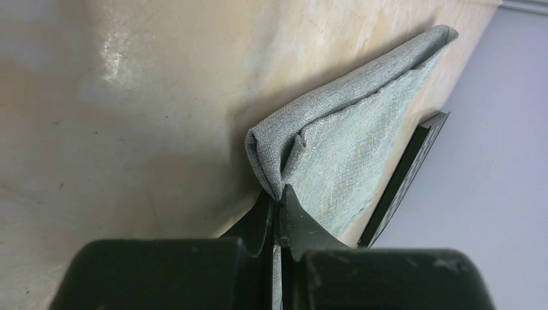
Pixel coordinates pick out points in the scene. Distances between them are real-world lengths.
* **Distance (the spot at (274,136), the spot at (101,177)):** 6.5 centimetres
* **the spot at (371,89) range from camera:** 17.7 centimetres
* **measured depth of the spot at (421,30):** 24.1 centimetres
* **proximity winner the spot at (274,136) vs the spot at (132,201):** the spot at (132,201)
* **distance camera to the spot at (105,74):** 6.3 centimetres
* **measured depth of the spot at (101,177):** 7.4 centimetres
